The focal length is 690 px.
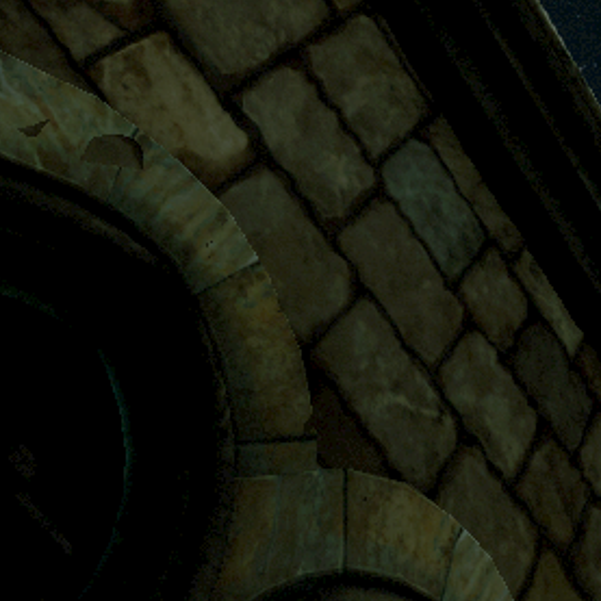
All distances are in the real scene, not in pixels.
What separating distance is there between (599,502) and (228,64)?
5.53 feet

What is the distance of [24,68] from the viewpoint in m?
1.32

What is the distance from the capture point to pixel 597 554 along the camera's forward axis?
206 cm

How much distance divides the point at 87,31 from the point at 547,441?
5.39 feet

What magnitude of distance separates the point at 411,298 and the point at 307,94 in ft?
1.96

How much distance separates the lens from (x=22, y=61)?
4.33 feet

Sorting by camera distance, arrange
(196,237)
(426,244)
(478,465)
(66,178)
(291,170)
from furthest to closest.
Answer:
1. (426,244)
2. (478,465)
3. (291,170)
4. (196,237)
5. (66,178)

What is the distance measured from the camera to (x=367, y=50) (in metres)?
2.03

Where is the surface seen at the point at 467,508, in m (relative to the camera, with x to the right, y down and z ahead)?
(0.42, 0.53, 1.76)

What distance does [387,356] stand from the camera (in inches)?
68.2

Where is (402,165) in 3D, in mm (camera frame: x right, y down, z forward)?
(289, -380, 1991)

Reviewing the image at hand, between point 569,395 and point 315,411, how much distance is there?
1063 millimetres

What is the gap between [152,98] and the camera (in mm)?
1497

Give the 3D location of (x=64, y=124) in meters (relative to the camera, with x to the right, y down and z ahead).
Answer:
(-0.45, -0.34, 1.34)

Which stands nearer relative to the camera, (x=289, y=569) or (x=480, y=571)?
(x=289, y=569)

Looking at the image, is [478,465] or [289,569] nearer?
[289,569]

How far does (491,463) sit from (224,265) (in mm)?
947

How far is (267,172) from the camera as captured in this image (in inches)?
65.1

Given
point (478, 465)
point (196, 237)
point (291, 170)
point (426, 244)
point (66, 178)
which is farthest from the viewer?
point (426, 244)

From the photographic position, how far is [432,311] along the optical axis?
1897 millimetres

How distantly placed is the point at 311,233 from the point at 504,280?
765 mm

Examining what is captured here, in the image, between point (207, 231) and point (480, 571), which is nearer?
point (207, 231)

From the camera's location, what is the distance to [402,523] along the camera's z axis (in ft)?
5.23
